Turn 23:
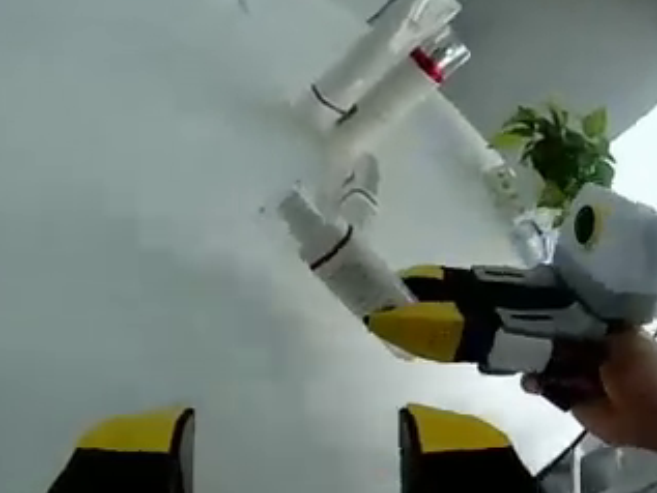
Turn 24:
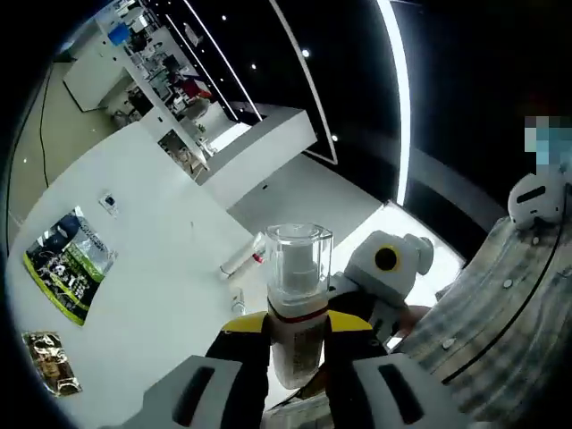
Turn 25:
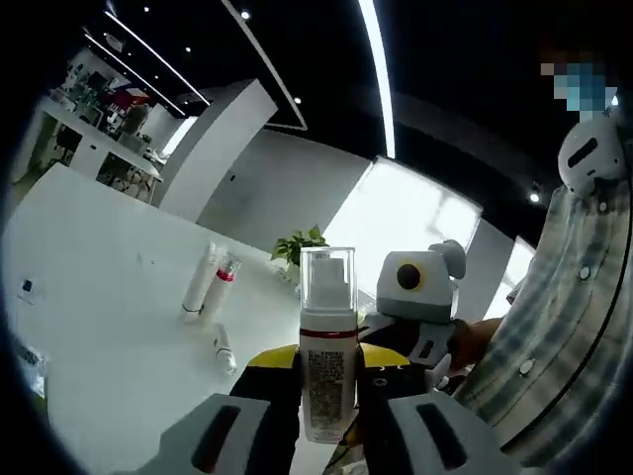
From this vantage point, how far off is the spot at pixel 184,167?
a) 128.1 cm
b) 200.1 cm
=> b
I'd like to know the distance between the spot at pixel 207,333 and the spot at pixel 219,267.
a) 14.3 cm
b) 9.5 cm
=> a
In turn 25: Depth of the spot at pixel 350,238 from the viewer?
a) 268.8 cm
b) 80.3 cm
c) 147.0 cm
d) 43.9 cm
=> a
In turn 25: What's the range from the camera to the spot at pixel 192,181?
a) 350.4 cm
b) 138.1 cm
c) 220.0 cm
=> c
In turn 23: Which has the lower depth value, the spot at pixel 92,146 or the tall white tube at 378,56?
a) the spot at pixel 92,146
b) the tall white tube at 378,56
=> a
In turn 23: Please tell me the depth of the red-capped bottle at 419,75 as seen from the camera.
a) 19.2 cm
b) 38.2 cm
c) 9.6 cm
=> b
